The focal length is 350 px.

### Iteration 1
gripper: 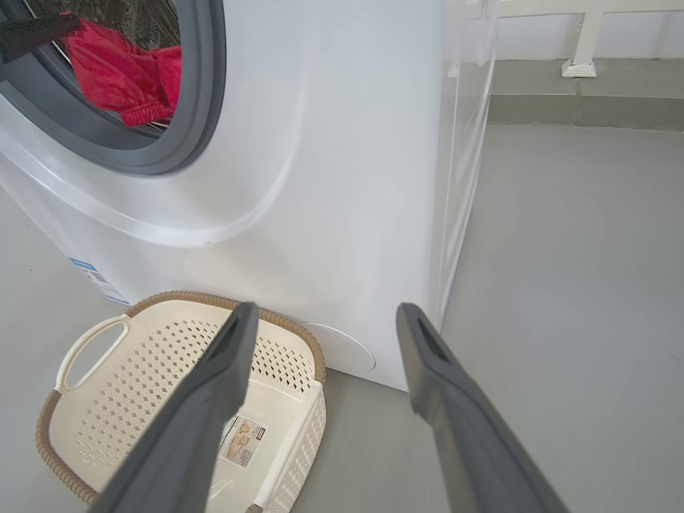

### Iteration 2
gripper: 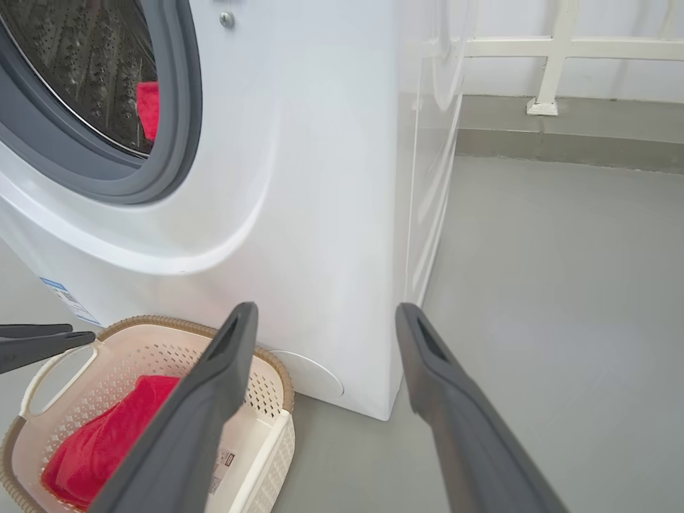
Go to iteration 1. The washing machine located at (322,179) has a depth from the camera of 22.6 centimetres.
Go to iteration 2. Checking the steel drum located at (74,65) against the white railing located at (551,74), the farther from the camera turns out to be the white railing.
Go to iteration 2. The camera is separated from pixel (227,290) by 33.4 centimetres.
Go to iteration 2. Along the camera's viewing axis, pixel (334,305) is 28.9 centimetres out.
